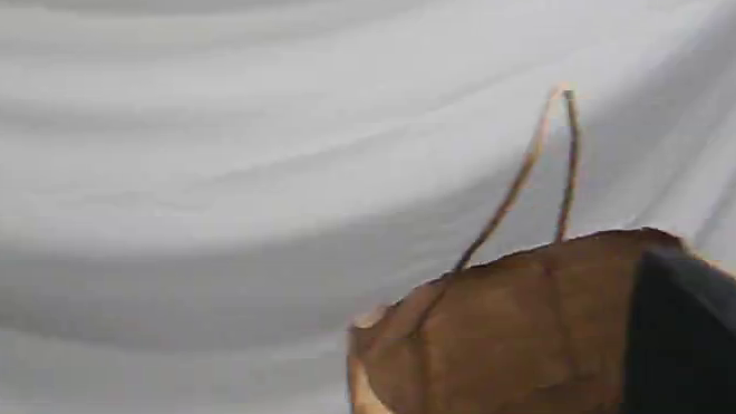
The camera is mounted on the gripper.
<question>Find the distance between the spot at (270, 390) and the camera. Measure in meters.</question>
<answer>1.232 m.</answer>
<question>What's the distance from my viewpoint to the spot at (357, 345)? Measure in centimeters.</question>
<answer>40.9 cm.</answer>
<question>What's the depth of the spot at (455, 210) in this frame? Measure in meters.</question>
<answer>1.237 m.</answer>
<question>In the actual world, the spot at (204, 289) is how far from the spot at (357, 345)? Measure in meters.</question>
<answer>0.765 m.</answer>
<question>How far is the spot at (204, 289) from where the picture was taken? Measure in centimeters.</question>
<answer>115.1 cm.</answer>
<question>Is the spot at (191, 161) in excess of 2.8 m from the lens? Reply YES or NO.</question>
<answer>NO.</answer>
